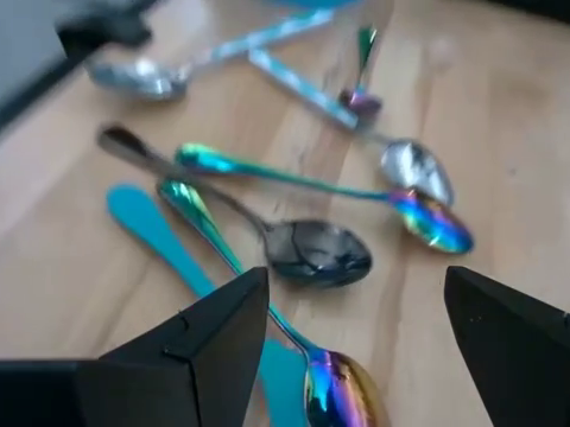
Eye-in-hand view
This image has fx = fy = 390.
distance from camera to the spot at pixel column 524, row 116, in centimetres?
27.6 cm

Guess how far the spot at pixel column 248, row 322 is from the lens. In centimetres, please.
8.6 cm

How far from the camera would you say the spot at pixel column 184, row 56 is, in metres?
0.283 m

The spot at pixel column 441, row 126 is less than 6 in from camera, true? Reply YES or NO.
NO

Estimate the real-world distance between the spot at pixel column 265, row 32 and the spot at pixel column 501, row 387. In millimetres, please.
291 mm

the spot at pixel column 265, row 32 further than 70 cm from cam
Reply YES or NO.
NO

